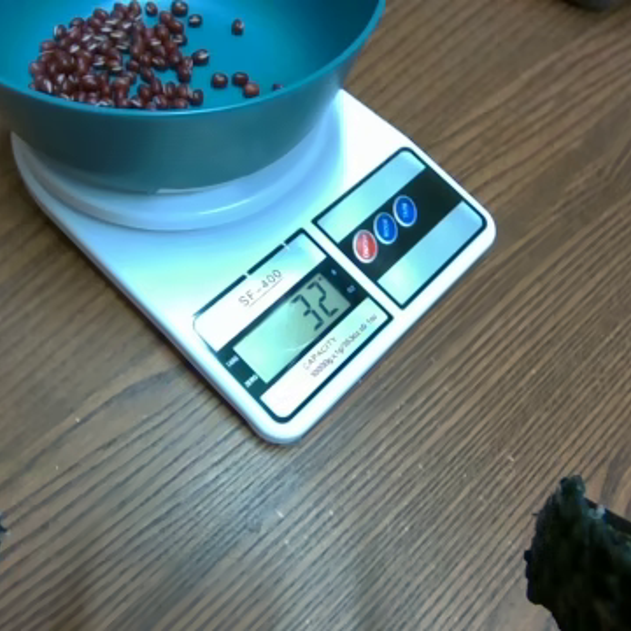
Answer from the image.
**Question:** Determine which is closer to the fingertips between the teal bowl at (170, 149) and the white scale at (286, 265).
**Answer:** the teal bowl

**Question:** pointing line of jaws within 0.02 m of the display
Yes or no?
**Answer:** no

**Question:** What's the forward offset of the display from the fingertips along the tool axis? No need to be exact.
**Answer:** 0.14 m

